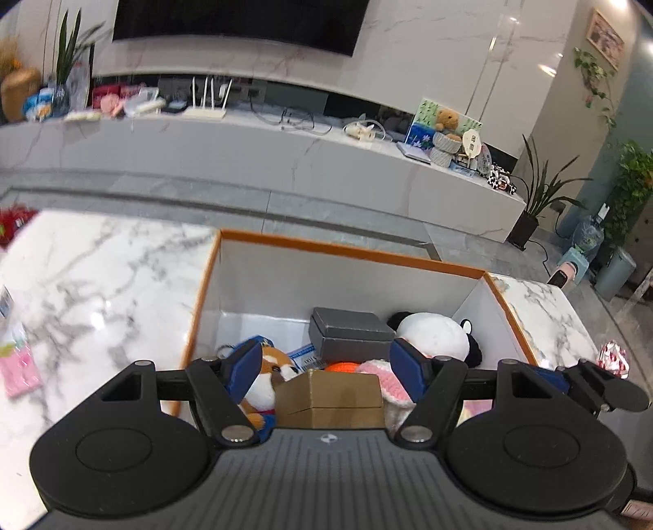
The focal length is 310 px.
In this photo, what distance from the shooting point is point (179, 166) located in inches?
48.50

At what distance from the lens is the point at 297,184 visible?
1.353 m

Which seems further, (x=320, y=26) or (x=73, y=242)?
(x=320, y=26)

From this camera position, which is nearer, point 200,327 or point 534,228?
point 200,327

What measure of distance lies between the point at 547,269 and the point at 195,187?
2077 mm

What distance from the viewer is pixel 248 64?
3.763ft

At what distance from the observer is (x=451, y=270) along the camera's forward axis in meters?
0.305

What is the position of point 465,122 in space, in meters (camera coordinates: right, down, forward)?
(0.733, -0.809, 1.350)

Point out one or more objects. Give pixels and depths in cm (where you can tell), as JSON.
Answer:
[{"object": "pink packet", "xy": [18, 367]}, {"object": "orange-rimmed bin", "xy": [351, 246]}, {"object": "cardboard box", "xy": [331, 395], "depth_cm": 17.7}, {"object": "marble table", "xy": [102, 277], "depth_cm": 30.7}]

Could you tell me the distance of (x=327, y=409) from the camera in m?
0.170

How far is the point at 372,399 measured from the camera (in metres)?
0.189

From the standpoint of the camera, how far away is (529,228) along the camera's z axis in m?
1.591

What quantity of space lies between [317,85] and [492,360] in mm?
1409

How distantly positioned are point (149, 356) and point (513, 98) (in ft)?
6.250

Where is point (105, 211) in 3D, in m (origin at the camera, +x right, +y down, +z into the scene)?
(-0.928, -0.261, 1.001)

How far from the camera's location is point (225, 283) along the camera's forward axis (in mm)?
288

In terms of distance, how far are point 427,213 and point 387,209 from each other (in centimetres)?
21.7

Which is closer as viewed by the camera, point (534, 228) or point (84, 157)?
point (84, 157)
